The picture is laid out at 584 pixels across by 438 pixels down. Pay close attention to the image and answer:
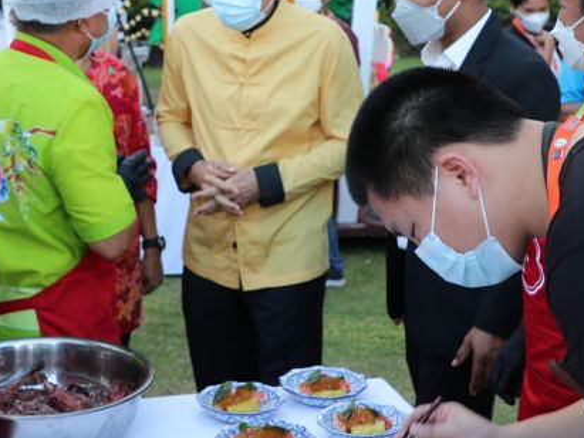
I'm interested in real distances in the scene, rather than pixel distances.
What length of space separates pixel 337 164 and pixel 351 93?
0.79 feet

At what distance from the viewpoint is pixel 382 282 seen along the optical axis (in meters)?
6.37

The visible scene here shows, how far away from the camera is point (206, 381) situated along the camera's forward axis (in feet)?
11.3

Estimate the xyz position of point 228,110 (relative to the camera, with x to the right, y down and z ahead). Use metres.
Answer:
(-0.19, -0.33, 3.22)

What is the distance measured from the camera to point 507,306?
9.30 feet

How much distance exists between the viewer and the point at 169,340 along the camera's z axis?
5.33 metres

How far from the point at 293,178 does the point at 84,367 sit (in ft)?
3.12

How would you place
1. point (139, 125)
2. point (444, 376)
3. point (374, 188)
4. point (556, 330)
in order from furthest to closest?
1. point (139, 125)
2. point (444, 376)
3. point (556, 330)
4. point (374, 188)

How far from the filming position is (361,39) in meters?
6.57

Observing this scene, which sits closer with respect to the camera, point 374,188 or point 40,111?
point 374,188

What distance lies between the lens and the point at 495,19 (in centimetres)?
313

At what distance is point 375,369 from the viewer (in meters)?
4.99

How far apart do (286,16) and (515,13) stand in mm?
4318

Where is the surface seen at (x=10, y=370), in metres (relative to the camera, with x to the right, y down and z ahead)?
(-0.64, 0.35, 2.41)

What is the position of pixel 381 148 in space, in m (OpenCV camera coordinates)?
(0.14, -0.11, 1.67)

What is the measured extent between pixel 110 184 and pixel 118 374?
1.52 feet

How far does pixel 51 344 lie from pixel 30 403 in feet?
0.89

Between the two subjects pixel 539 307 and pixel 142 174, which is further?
pixel 142 174

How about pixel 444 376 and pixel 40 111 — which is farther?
pixel 444 376

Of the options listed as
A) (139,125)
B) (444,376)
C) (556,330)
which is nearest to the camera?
(556,330)

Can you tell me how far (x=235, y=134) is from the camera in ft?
10.6

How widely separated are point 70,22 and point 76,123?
1.07ft

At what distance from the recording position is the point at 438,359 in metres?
3.10
